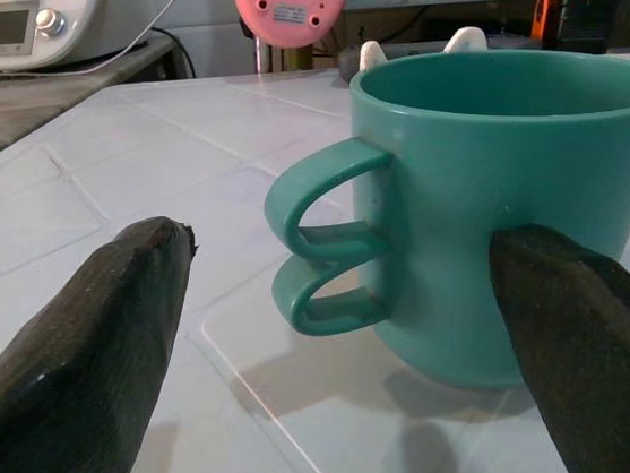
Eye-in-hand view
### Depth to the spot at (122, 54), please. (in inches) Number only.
28.3

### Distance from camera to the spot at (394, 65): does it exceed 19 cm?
No

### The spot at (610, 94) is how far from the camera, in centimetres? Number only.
13.8

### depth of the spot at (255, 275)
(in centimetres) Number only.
20.4

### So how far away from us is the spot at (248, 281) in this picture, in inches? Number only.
7.9

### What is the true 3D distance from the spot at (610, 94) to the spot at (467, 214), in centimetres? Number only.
7.3

